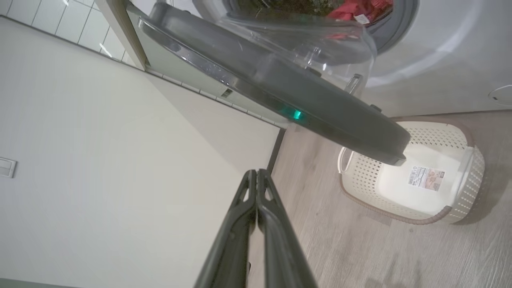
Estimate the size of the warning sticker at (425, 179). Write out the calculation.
Physical size ≈ 5.9 cm
Opposite edges: (424, 188), (428, 168)
Size in pixels = √((428 - 424)² + (188 - 168)²) = 20 px
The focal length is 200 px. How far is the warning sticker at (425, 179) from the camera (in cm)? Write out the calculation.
Distance = focal length × physical size / size in pixels = 200 × 5.9 / 20 = 59.0 cm
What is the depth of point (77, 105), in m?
0.935
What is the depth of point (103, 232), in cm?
106.1
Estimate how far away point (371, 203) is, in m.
0.598
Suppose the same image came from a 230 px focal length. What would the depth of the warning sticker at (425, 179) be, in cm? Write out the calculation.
Distance = focal length × physical size / size in pixels = 230 × 5.9 / 20 = 67.8 cm
